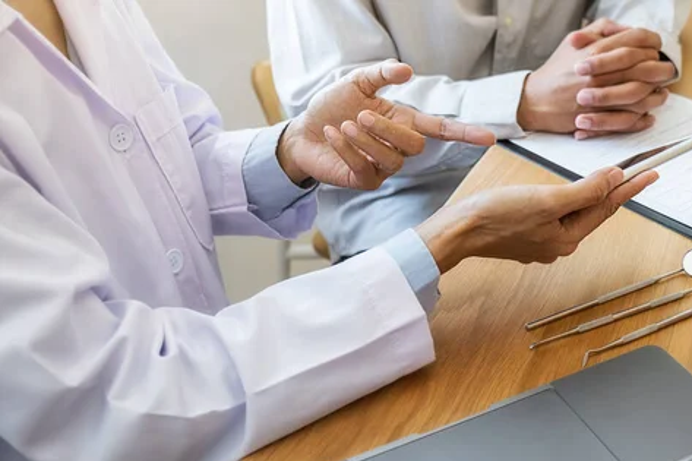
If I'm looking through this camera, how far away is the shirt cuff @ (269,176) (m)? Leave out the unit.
1.113

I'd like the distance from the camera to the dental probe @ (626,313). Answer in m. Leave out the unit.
0.888

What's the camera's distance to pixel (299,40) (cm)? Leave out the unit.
118.9

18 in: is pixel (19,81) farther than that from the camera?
yep

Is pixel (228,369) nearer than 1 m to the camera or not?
yep

